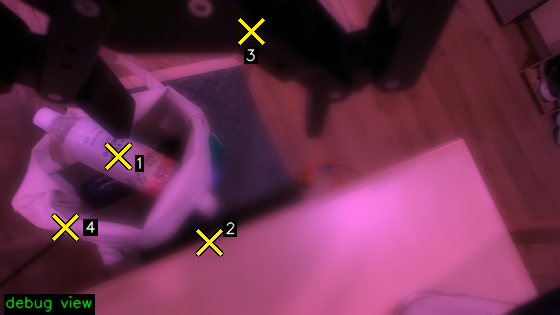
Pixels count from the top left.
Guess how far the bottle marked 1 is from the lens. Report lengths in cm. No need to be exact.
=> That's 47 centimetres.
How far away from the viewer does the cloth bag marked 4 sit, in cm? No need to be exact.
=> It's roughly 43 centimetres from the lens.
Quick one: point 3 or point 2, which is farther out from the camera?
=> Point 2, it's more distant.
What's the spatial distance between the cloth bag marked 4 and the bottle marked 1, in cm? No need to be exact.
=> It comes to 12 centimetres.
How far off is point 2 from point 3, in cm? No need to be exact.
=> About 36 centimetres.
